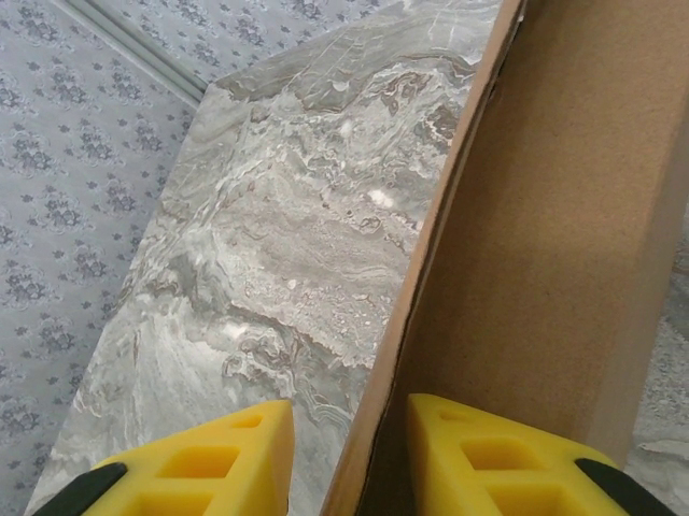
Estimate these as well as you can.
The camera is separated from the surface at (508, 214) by 4.6 in.
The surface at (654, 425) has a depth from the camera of 7.9 in.
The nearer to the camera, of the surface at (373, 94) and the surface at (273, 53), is the surface at (373, 94).
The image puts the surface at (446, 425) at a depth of 3.0 in.
